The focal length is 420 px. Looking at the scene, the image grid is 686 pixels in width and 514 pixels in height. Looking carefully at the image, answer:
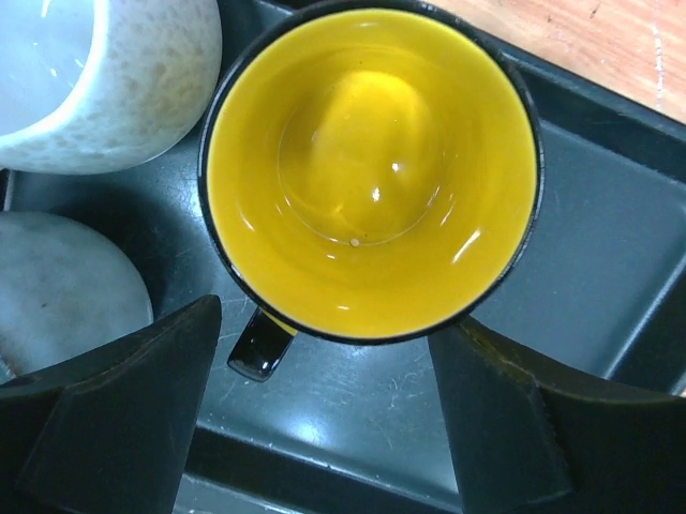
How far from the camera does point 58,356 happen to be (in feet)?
0.426

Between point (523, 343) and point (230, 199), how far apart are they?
0.170m

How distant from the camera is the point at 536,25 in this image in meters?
0.171

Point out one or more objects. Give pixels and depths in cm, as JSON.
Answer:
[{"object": "yellow cup", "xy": [370, 171], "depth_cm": 13.8}, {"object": "black tray", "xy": [600, 247], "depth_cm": 19.7}]

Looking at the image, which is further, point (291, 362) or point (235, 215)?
point (291, 362)

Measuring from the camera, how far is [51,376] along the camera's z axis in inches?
3.04

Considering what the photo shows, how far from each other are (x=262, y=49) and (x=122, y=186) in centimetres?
12.6

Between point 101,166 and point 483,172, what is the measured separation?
118 millimetres

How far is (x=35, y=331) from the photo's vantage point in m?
0.126

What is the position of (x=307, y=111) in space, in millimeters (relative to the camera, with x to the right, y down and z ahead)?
(-10, -45, 131)

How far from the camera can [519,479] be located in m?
0.075

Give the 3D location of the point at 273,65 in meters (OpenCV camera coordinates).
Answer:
(-0.017, -0.048, 0.105)

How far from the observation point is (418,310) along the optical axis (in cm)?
11.7

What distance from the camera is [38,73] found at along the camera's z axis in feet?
0.514

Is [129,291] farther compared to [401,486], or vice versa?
[401,486]

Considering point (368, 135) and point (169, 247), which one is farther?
point (169, 247)

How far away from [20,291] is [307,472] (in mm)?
170

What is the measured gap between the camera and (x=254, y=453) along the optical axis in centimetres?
22.8
